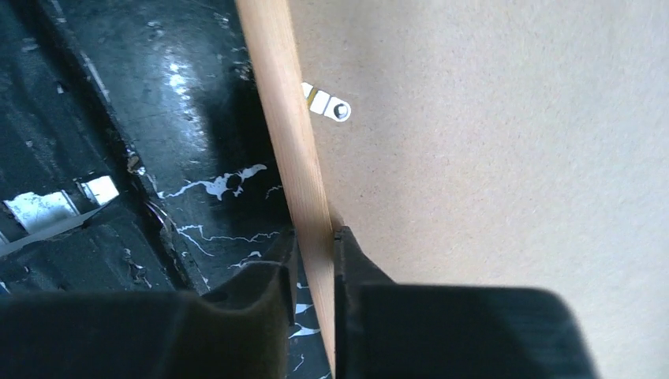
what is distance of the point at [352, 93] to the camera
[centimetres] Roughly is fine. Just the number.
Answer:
13
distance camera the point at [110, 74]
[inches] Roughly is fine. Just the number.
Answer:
5
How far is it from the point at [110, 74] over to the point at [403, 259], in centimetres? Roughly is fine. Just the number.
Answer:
14
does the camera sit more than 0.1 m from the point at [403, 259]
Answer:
Yes
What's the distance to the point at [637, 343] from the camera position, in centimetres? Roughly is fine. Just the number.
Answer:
24
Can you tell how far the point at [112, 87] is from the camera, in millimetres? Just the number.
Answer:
119
